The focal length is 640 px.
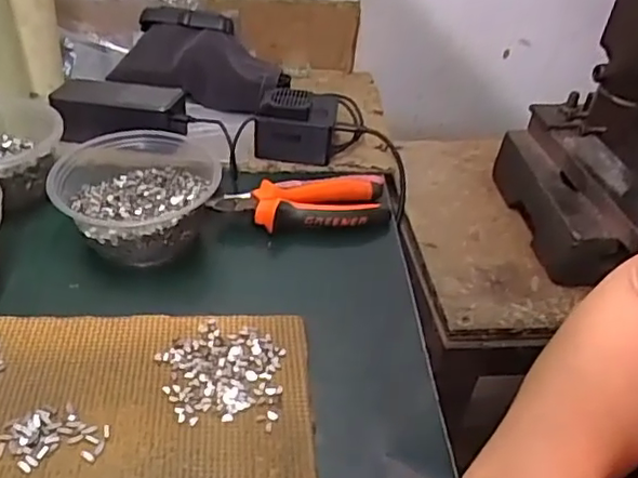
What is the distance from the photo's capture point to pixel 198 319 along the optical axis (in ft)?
1.488

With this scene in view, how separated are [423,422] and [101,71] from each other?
1.817 ft

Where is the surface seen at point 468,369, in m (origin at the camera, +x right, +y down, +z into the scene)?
(0.118, 0.104, 0.515)

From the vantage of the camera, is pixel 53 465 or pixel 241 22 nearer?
pixel 53 465

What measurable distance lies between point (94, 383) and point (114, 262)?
0.132 m

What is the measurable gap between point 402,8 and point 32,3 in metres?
0.415

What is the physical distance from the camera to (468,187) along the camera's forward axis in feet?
2.196

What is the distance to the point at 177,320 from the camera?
45.3 centimetres

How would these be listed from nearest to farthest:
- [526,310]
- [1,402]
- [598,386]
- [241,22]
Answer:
1. [598,386]
2. [1,402]
3. [526,310]
4. [241,22]

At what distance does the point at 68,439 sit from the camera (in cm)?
37.0

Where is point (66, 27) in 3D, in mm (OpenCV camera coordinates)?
(-306, -255, 764)

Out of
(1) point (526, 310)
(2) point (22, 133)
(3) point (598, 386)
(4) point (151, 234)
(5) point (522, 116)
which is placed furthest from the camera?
(5) point (522, 116)

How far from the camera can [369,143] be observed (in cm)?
65.6

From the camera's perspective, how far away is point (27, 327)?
0.440 meters

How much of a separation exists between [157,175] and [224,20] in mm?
245

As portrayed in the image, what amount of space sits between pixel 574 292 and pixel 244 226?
28.2cm

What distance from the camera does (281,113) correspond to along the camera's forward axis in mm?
610

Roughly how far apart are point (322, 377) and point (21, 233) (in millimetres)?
292

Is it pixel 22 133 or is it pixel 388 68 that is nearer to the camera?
pixel 22 133

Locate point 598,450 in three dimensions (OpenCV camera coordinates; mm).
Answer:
(136, 103, 318)

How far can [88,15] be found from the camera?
75.1 cm

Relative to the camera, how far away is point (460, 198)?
2.143 ft
